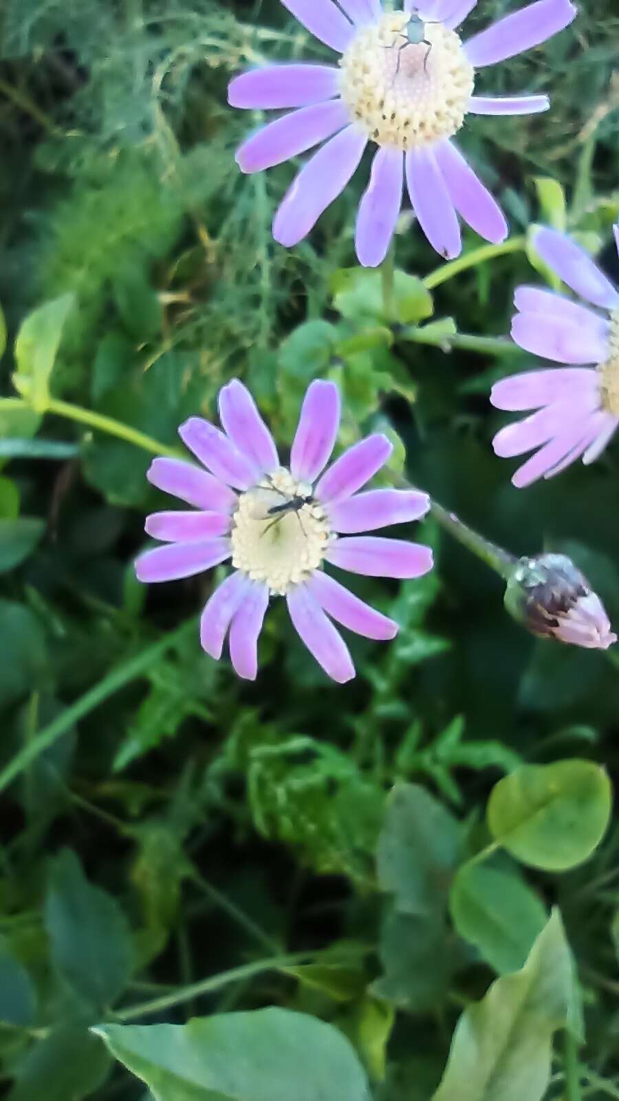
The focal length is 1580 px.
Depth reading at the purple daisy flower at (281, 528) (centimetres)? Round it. 17 cm.
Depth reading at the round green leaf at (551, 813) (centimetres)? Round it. 18 cm.
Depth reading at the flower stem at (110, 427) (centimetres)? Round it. 17 cm.
